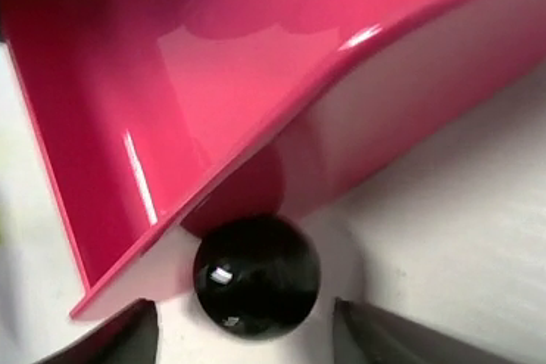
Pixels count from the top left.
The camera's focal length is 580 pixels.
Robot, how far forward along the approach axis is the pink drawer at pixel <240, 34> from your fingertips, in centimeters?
Approx. 6.5cm
